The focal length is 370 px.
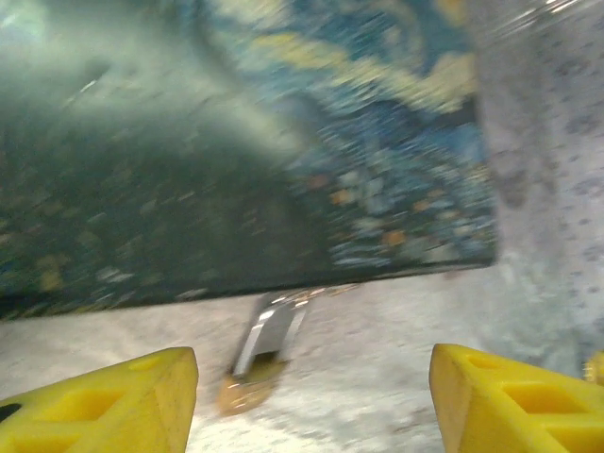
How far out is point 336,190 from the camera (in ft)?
0.391

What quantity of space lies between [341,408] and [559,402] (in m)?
0.173

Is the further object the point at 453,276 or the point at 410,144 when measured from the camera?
the point at 453,276

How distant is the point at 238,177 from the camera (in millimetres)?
95

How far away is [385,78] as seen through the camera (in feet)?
0.482

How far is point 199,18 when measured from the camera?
0.310ft

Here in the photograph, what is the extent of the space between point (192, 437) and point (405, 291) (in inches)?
7.01

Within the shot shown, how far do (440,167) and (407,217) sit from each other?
3.9cm

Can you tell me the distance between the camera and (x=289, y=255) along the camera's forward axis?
103mm

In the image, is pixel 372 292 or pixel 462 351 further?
pixel 372 292

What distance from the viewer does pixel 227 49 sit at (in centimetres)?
9.9

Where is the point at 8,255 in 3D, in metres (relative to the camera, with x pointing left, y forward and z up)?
(0.051, 0.062, -0.005)

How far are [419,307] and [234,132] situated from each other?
0.237 metres

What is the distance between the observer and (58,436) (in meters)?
0.059

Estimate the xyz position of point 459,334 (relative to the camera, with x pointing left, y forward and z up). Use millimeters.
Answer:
(-134, 323, -94)

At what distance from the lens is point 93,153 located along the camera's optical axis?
7.4 cm

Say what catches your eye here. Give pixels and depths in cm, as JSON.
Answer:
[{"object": "blurred padlock", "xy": [250, 385], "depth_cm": 15.6}]

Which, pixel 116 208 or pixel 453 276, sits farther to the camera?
pixel 453 276
